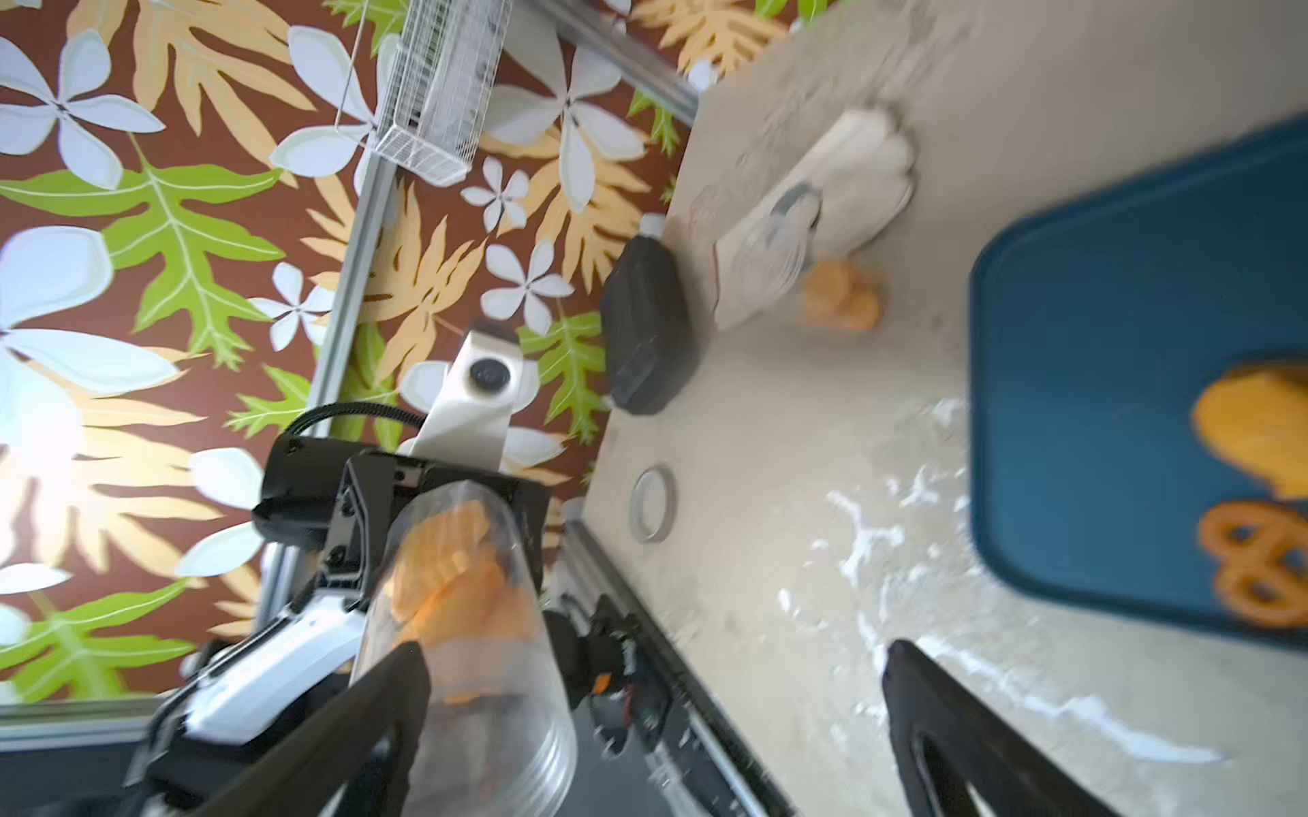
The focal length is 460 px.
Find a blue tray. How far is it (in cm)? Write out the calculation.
Pixel: (1138, 291)
Edge pixels: (1139, 178), (1139, 615)
Size in the image = 615 - 178 = 437 px
Real size ≈ 21.9 cm
Distance from the camera = focal length * real size / size in the image = 460 * 21.9 / 437 = 23.1 cm
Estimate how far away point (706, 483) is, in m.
0.532
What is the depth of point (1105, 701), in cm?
23.1
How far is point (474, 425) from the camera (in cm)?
26.1
